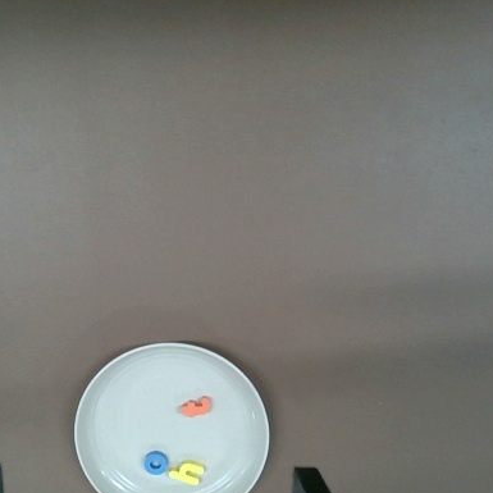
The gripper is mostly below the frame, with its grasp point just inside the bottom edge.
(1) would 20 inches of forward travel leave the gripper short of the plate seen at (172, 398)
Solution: no
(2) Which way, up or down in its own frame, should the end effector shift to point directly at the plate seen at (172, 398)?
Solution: down
